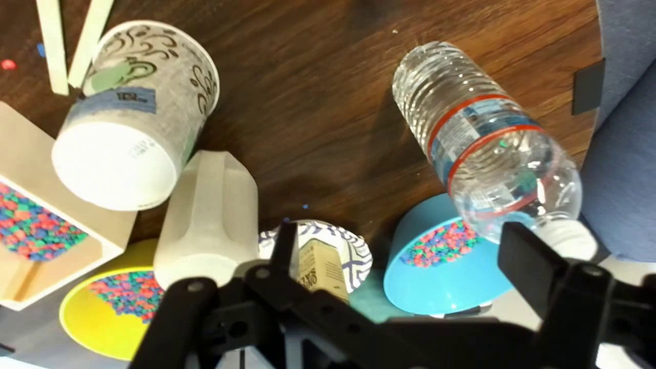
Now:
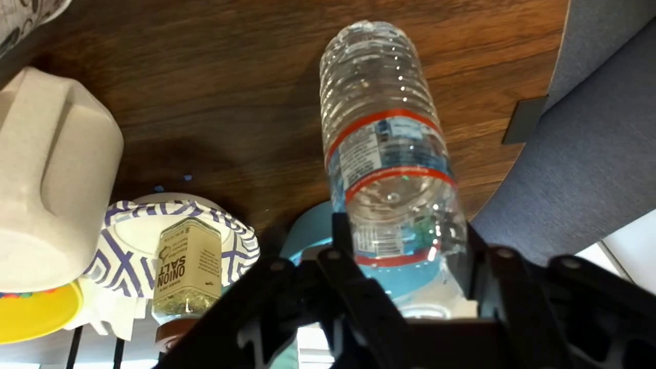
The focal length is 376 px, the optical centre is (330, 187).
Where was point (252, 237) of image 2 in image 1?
[363, 244]
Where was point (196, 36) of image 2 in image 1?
[295, 99]
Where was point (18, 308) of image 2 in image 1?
hidden
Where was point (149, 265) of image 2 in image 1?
hidden
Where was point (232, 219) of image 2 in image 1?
[345, 231]
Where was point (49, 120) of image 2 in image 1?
[219, 181]
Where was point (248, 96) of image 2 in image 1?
[339, 132]
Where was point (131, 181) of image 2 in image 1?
[265, 218]
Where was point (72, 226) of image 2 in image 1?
[244, 249]
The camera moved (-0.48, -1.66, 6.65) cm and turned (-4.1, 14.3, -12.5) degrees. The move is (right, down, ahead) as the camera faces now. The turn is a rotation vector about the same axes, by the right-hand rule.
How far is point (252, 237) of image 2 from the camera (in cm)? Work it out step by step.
In image 1: (363, 244)
Lens distortion: small
With the camera's turn undone = (363, 244) rotated by (4.1, -14.3, 12.5) degrees = (259, 213)
Disparity in y = 213 - 237 = -24 px
Pixels from centre = 213 - 187 = 26 px
Depth = (focal length × move down - pixels from centre × move ahead) / disparity = (376 × (-1.66) - 26 × 6.65) / (-24) = (-624.16 - 172.9) / (-24) = -797.06 / (-24) = 33.2 cm
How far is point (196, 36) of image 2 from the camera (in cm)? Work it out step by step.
In image 1: (295, 99)
Lens distortion: small
With the camera's turn undone = (295, 99) rotated by (4.1, -14.3, 12.5) degrees = (220, 48)
Disparity in x = 220 - 196 = 24 px
Pixels from centre = 220 - 330 = -110 px
Depth = (focal length × move right - pixels from centre × move ahead) / disparity = (376 × (-0.48) - (-110) × 6.65) / 24 = (-180.48 - (-731.5)) / 24 = 551.02 / 24 = 23.0 cm
